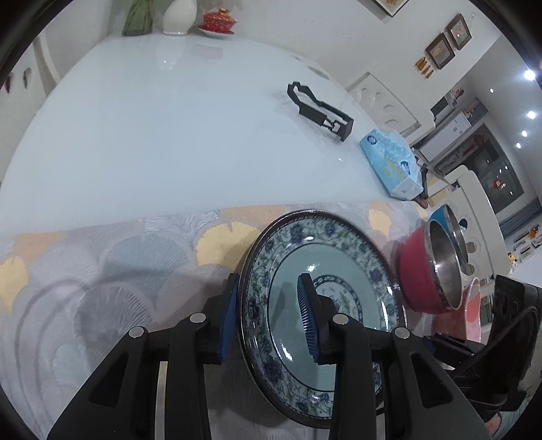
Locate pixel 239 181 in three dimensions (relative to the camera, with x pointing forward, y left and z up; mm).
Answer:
(192, 28, 42)

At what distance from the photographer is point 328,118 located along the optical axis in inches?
12.01

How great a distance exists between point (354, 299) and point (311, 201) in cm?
11.0

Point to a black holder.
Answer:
(318, 108)

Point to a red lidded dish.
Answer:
(220, 22)

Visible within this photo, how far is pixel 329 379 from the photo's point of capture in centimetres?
11.8

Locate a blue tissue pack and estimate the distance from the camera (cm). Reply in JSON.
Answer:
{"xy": [389, 158], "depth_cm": 31.5}

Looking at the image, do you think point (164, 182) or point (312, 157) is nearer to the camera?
point (164, 182)

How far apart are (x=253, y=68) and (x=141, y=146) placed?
13.53 inches

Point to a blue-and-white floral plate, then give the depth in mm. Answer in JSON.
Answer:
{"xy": [356, 270], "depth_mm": 182}

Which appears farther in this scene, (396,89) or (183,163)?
(396,89)

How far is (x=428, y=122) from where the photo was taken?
0.439 metres

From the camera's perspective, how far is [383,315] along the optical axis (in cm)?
17.1

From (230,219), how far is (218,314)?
0.283ft

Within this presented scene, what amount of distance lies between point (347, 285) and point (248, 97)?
0.963 ft

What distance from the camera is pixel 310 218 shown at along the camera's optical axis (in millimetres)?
171

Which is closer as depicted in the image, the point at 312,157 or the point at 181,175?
the point at 181,175

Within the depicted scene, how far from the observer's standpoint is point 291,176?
22.7 centimetres

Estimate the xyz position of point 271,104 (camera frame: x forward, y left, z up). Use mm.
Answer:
(296, -4, 197)

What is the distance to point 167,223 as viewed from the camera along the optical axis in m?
0.137

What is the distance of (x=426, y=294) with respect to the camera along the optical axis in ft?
0.551

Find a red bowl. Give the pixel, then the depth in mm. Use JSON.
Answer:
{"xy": [416, 281], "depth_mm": 178}
